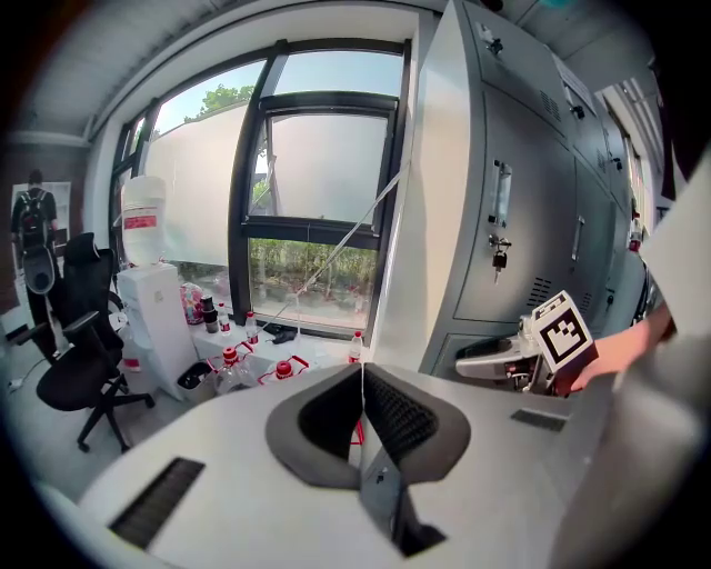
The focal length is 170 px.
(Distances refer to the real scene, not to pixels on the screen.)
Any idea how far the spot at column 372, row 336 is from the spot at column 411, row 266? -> 0.704 m
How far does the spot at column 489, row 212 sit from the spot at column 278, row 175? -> 1.142 m
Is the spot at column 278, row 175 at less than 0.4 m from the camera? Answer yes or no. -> No
